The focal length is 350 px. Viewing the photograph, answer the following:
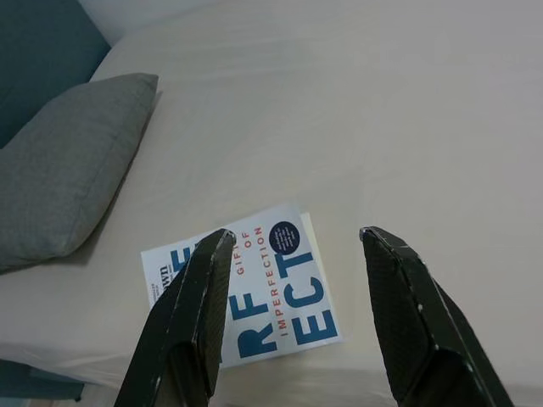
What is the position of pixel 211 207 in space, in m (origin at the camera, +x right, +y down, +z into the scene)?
(-0.084, 0.005, 0.476)

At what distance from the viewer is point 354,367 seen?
31.9 centimetres

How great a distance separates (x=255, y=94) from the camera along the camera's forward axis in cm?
59.7

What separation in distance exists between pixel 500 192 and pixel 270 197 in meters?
0.266

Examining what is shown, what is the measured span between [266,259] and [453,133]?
11.49 inches

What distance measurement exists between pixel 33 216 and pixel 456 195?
0.535m

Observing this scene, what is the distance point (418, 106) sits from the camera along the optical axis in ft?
1.572

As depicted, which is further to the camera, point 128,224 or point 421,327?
point 128,224

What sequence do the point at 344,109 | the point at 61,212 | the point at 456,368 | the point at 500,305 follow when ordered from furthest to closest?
the point at 344,109
the point at 61,212
the point at 500,305
the point at 456,368

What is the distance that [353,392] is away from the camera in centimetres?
33.1

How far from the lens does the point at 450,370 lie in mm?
66

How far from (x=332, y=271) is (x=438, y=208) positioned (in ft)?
0.461

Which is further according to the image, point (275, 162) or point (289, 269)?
point (275, 162)

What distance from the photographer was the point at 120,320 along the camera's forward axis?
43.2 cm

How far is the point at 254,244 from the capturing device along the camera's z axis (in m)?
0.372

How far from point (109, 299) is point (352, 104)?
17.42 inches

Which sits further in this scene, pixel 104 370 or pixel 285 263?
pixel 104 370

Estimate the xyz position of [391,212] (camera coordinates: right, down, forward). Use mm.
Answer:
(137, 10, 391)

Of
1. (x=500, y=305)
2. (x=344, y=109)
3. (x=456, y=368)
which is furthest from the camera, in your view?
(x=344, y=109)

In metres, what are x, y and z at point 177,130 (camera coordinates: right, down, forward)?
(-0.167, -0.130, 0.605)

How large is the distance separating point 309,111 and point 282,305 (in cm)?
31.1

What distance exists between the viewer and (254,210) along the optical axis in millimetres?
444

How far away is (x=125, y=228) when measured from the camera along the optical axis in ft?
1.699
